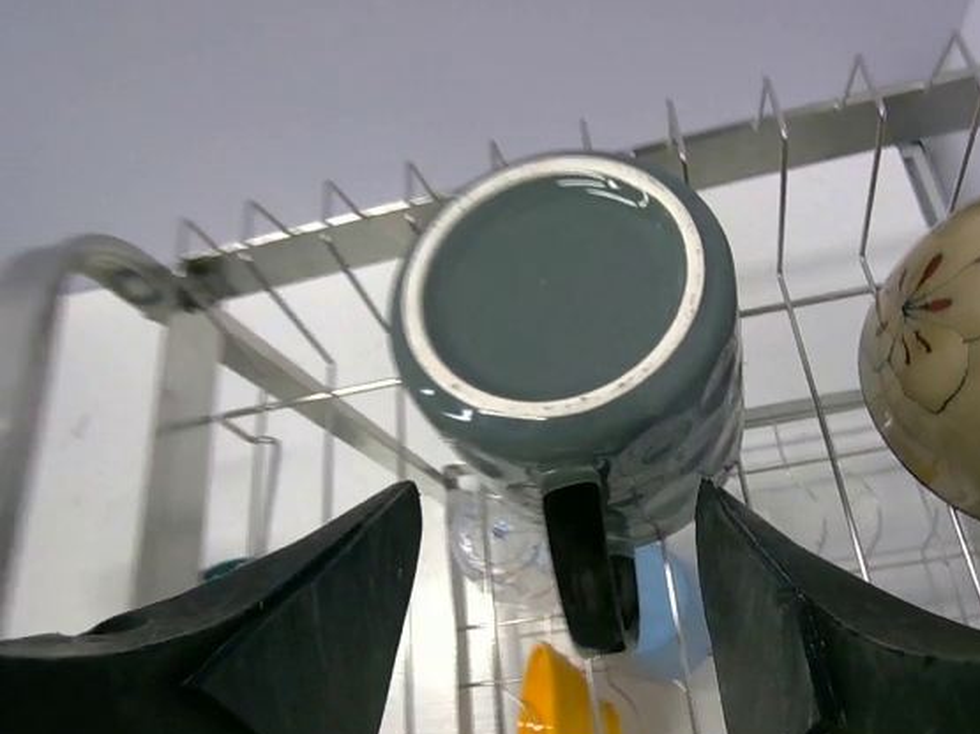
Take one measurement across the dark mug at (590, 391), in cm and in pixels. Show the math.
True size ≈ 7.0 cm
Edges: (475, 467), (737, 296)
Apparent size = √((737 - 475)² + (467 - 296)²) = 313 px
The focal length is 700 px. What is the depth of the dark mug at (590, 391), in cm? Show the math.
Depth = focal length · true size / apparent size = 700 · 7.0 / 313 = 15.7 cm
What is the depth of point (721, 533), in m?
0.121
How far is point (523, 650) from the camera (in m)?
0.546
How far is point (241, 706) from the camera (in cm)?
7.2
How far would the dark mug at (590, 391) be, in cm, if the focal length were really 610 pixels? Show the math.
Depth = focal length · true size / apparent size = 610 · 7.0 / 313 = 13.6 cm
